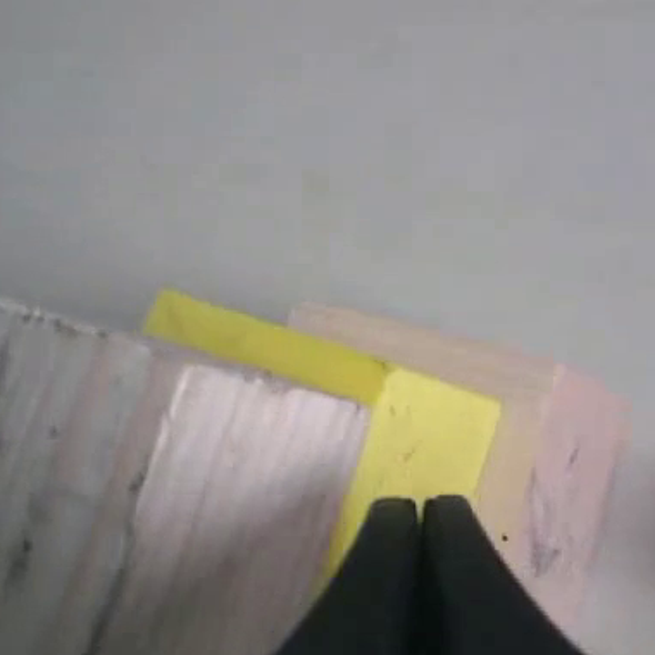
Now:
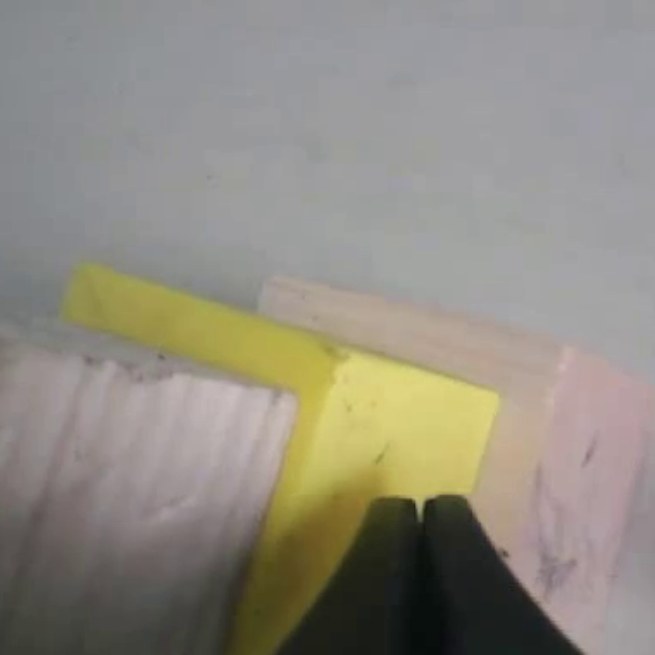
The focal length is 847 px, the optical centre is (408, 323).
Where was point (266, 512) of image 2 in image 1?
[344, 498]
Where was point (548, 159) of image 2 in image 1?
[532, 198]
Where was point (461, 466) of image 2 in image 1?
[470, 465]
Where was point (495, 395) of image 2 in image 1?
[498, 405]
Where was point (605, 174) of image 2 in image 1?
[582, 213]
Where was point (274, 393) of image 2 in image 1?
[356, 403]
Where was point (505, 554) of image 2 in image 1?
[505, 539]
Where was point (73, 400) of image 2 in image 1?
[231, 406]
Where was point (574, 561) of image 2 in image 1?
[558, 550]
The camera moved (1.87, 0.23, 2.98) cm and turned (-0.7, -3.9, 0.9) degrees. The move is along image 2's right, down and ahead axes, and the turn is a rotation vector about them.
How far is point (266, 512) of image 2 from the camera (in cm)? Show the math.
Match in image 1: (344, 498)
Lens distortion: small
Corrected for the turn = (344, 498) rotated by (0.7, 3.9, -0.9) degrees = (405, 487)
Disparity in x = 405 - 266 = 139 px
Pixels from centre = 405 - 408 = -3 px
Depth = (focal length · move right - pixels from centre · move ahead) / disparity = (847 · 1.87 - (-3) · 2.98) / 139 = (1583.89 - (-8.94)) / 139 = 1592.83 / 139 = 11.5 cm
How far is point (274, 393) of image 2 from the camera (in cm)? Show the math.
Match in image 1: (356, 403)
Lens distortion: small
Corrected for the turn = (356, 403) rotated by (0.7, 3.9, -0.9) degrees = (415, 393)
Disparity in x = 415 - 274 = 141 px
Pixels from centre = 415 - 408 = 7 px
Depth = (focal length · move right - pixels from centre · move ahead) / disparity = (847 · 1.87 - 7 · 2.98) / 141 = (1583.89 - 20.86) / 141 = 1563.03 / 141 = 11.1 cm
